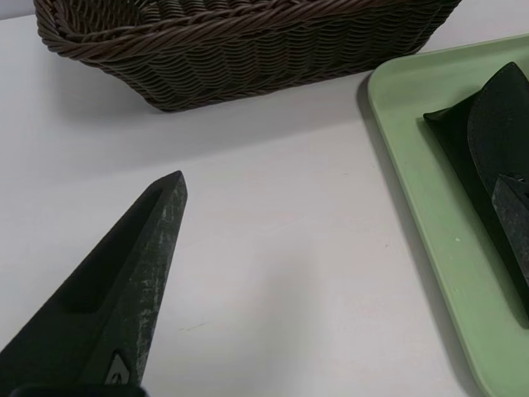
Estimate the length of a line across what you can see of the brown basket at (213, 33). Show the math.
Physical size ≈ 26.2 cm
Opposite edges: (42, 37), (428, 37)
Size in pixels = 428 - 42 = 386 px
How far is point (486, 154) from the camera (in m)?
0.26
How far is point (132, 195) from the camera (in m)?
0.30
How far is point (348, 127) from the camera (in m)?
0.32
